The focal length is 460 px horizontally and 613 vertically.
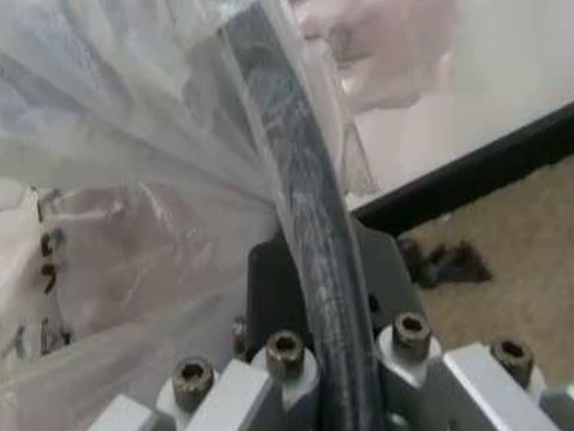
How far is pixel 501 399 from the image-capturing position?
0.073 meters

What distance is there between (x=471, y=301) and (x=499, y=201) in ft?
0.322

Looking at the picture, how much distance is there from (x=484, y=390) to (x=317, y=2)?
0.307 meters

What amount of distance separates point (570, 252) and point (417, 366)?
0.438 metres

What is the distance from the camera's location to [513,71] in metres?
0.456

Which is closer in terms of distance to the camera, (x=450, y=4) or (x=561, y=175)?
(x=450, y=4)

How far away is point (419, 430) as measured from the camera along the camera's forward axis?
0.090m

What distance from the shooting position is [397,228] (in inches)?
21.43

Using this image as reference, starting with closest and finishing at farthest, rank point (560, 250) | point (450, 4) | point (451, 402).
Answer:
point (451, 402), point (450, 4), point (560, 250)

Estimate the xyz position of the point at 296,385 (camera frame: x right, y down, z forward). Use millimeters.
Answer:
(2, 24, 87)

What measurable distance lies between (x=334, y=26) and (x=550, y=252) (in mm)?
282

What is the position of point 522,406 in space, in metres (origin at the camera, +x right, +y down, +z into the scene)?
(0.036, 0.022, 0.072)

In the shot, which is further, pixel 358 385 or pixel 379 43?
pixel 379 43

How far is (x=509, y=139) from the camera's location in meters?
0.493

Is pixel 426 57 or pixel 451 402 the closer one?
pixel 451 402

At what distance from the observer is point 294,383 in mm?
88

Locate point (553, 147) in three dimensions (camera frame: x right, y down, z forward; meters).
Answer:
(0.278, -0.053, 0.496)

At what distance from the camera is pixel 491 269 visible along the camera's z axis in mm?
481

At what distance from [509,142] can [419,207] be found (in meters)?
0.104

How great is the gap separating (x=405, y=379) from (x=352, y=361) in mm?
10

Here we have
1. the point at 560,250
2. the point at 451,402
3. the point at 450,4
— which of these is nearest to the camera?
the point at 451,402

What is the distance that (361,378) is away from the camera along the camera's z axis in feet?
0.292

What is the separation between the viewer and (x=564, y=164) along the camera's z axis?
49.9 centimetres
